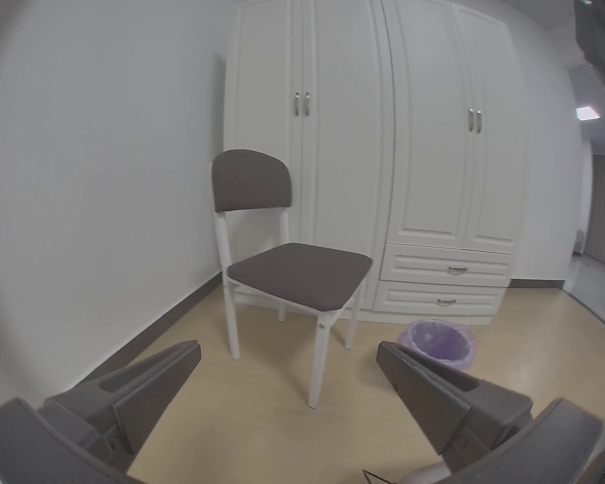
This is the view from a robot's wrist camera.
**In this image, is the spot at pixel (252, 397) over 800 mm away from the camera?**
nope

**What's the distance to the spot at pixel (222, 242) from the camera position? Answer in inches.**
That's 22.7 in.

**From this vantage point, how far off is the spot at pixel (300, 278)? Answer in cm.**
I'd say 51.7 cm.

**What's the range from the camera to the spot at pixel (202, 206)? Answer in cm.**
Roughly 107.9 cm.

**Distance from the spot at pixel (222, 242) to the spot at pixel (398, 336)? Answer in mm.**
Estimated: 924 mm.

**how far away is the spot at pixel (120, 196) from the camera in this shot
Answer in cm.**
Around 56.0 cm.

